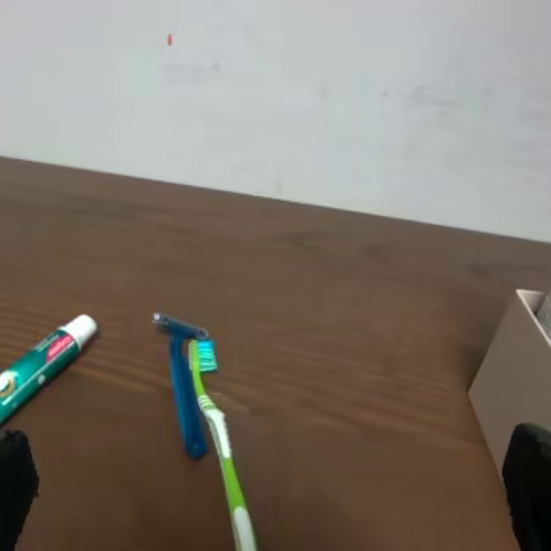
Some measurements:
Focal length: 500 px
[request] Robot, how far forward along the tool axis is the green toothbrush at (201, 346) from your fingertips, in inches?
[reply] 9.0 inches
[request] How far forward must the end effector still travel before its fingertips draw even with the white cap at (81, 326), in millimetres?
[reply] 224 millimetres
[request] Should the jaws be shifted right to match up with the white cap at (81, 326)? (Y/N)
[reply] N
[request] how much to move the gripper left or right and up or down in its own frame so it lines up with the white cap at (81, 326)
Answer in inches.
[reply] 4.8 inches left, 4.4 inches down
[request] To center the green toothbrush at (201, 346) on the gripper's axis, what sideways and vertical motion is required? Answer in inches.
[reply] 1.6 inches left, 5.1 inches down
